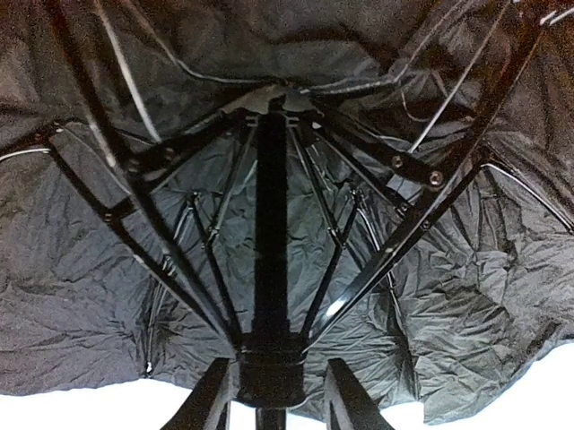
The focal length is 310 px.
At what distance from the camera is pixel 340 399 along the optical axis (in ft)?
0.230

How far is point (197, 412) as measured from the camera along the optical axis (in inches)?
2.41

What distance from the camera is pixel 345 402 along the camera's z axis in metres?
0.067

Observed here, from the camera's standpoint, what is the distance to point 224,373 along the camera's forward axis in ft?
0.273

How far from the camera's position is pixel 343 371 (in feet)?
0.268
